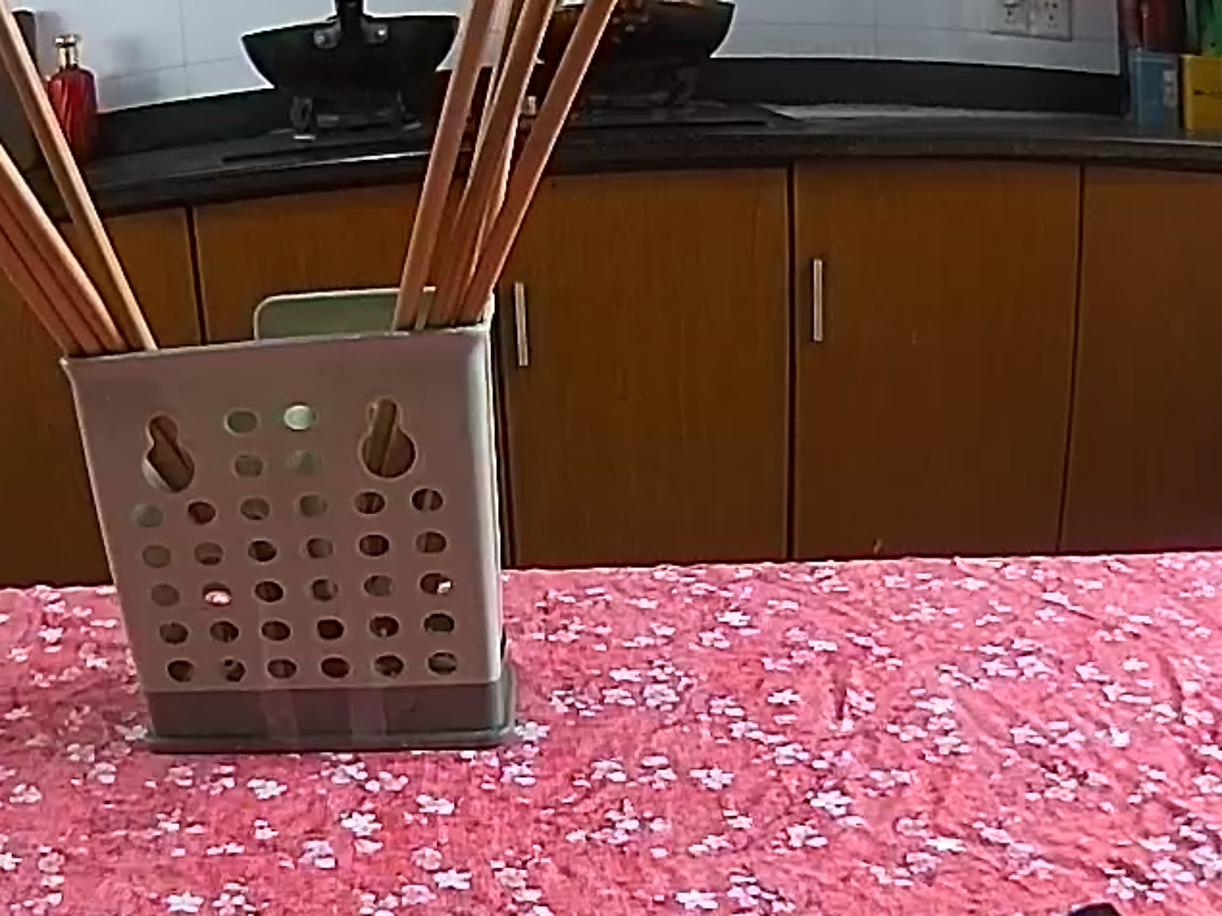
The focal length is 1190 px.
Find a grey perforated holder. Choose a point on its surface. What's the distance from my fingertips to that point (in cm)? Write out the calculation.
Where the fingertips would meet: at (557, 912), depth ≈ 12.9 cm
Grey perforated holder: at (297, 493), depth ≈ 36.2 cm
Ahead = object depth - fingertip depth = 36.2 - 12.9 = 23.3 cm
Right of the fingertips ≈ -7.8 cm
Down from the fingertips ≈ -6.5 cm
Distance = sqrt(ahead^2 + right^2 + down^2) = sqrt(23.3^2 + (-7.8)^2 + (-6.5)^2) = 25.4 cm
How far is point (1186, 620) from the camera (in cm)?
46.1
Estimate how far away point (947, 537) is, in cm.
164.0
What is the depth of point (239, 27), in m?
1.814
